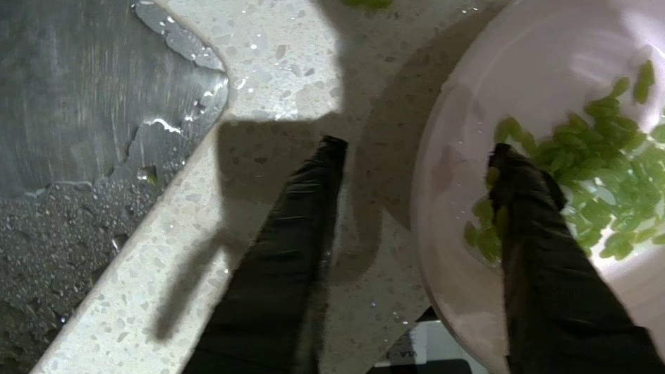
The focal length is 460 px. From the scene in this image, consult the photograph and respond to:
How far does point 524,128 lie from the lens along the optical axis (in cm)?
14.5

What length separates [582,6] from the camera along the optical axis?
5.16 inches

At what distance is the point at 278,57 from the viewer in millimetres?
154

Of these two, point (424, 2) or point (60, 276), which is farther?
point (60, 276)

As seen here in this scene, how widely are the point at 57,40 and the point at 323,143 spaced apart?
1.023 feet

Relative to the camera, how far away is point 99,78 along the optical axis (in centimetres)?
36.7

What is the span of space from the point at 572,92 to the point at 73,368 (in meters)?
0.206

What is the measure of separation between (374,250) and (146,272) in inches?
3.30

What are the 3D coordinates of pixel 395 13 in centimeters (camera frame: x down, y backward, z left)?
(-5.7, -15.0, -2.1)

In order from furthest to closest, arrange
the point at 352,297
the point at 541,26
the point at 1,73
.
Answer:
the point at 1,73 > the point at 352,297 > the point at 541,26

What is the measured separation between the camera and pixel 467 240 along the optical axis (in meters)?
0.147

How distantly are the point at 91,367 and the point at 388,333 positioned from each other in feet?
0.379

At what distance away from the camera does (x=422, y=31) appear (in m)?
0.151

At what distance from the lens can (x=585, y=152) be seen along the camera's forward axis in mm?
144

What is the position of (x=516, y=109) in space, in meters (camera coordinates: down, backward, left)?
(-0.025, -0.143, -0.059)

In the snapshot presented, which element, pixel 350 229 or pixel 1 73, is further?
pixel 1 73

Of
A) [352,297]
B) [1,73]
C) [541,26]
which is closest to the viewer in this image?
[541,26]

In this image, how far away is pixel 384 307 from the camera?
174 mm

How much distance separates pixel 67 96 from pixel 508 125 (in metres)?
0.351

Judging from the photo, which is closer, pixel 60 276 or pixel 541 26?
pixel 541 26

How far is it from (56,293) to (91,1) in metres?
0.228

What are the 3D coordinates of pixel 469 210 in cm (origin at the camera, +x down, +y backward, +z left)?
(0.8, -14.8, -4.5)

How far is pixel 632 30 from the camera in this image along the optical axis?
0.439 feet
